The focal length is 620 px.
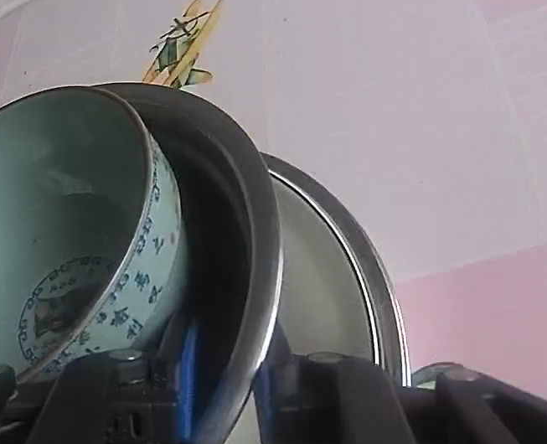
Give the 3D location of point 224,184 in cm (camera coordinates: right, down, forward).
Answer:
(-1.2, -0.9, 15.0)

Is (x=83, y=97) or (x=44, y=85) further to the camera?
(x=44, y=85)

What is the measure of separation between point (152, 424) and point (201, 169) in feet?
0.25

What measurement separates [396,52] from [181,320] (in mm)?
169

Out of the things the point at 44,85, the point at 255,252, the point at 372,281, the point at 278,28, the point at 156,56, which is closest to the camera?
the point at 255,252

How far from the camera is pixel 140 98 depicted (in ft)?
0.59

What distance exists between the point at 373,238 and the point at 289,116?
7.5 cm

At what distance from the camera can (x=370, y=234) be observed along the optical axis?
8.78 inches

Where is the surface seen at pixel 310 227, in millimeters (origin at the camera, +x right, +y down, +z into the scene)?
(10, 1, 172)

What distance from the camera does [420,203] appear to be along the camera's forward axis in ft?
0.72

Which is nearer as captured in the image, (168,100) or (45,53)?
(168,100)

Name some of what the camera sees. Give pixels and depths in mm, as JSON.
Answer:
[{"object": "green bowl", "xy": [8, 240], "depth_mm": 189}]

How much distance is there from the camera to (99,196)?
18.5 centimetres

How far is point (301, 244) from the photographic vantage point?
171 mm

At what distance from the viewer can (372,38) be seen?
267 millimetres

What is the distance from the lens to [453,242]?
20.6 cm

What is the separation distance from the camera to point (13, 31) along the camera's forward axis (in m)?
0.44

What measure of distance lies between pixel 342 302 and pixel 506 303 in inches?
2.49
